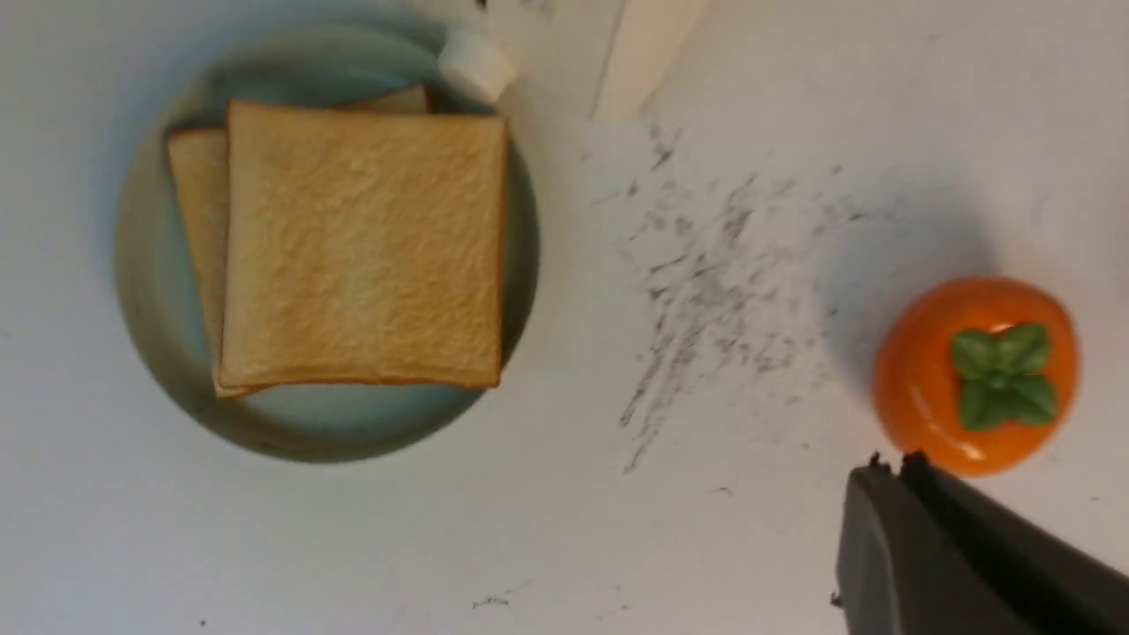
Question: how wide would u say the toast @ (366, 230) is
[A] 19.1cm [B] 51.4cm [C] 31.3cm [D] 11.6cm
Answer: [D] 11.6cm

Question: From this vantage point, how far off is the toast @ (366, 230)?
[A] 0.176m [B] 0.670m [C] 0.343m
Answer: [C] 0.343m

